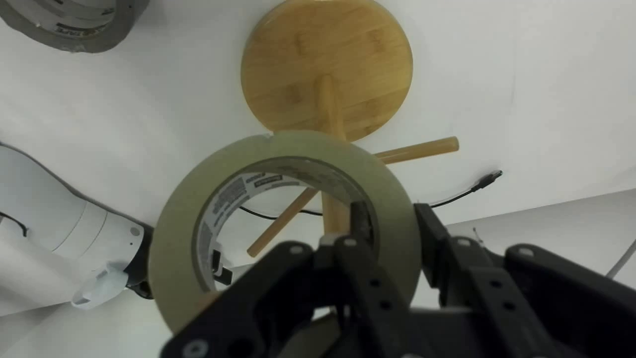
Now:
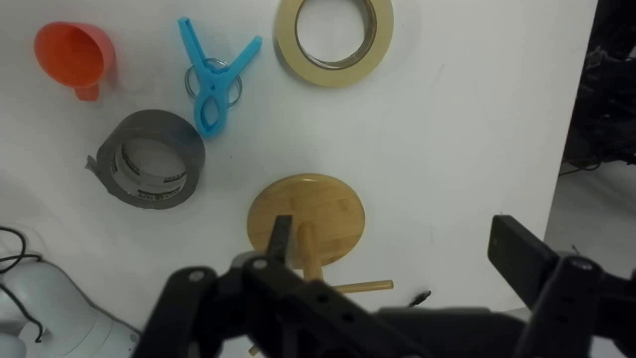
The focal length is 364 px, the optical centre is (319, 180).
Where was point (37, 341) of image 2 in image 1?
[24, 236]
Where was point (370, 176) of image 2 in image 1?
out of view
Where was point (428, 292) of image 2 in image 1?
[498, 172]
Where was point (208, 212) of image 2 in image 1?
[183, 65]
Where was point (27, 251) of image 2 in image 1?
out of view
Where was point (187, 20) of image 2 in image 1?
out of view
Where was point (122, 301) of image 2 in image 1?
[114, 191]
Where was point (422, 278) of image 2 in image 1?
[491, 155]
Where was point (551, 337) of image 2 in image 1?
on the gripper
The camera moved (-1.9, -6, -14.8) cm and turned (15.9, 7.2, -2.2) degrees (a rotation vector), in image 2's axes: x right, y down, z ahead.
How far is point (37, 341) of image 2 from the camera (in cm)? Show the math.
In image 1: (24, 236)
Lens distortion: small
Without the rotation = (24, 236) rotated by (-15.9, -7.2, 2.2) degrees = (-99, 347)
Disparity in x = -99 - 37 = -136 px
Pixels from centre = -99 - 319 = -418 px
Depth = (focal length · move right - pixels from centre · move ahead) / disparity = (364 · (-1.9) - (-418) · (-14.8)) / (-136) = (-691.6 - 6186.4) / (-136) = -6878 / (-136) = 50.6 cm
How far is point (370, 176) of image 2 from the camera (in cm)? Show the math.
In image 1: out of view, so can't triangulate
Estimated depth ≈ 48.2 cm
